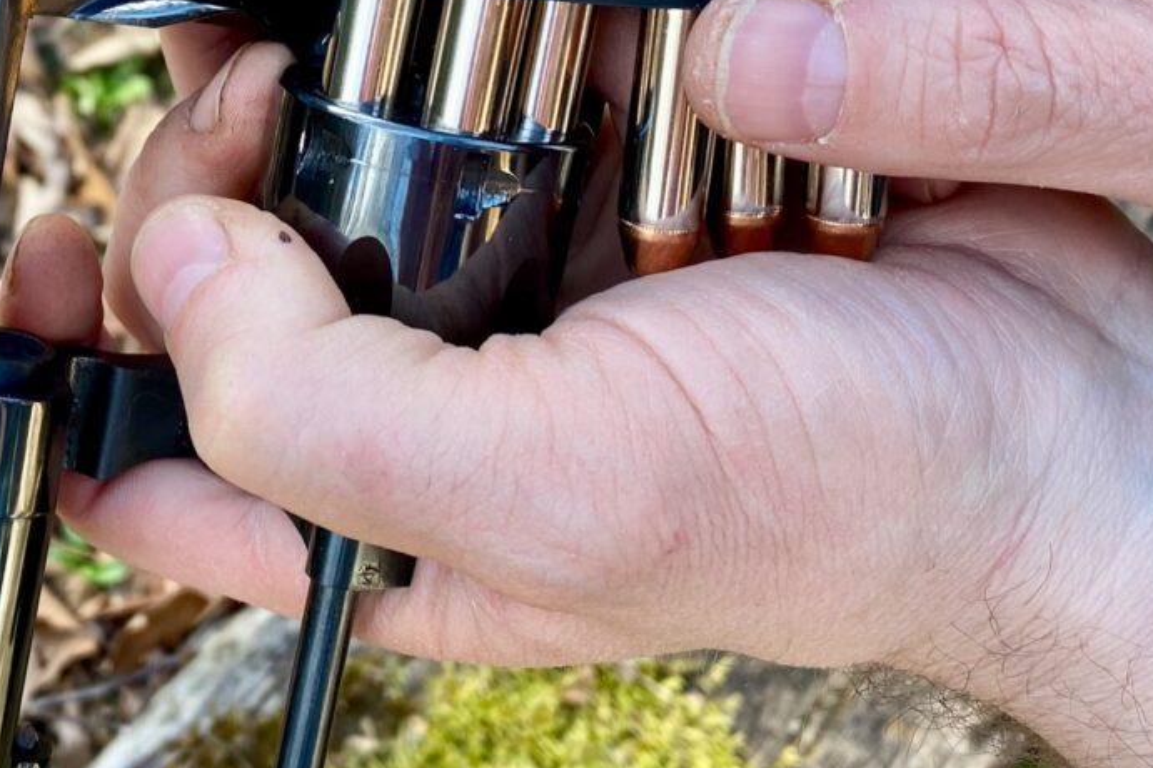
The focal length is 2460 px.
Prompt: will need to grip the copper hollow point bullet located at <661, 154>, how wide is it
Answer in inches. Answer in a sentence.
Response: My estimate is 0.4 inches.

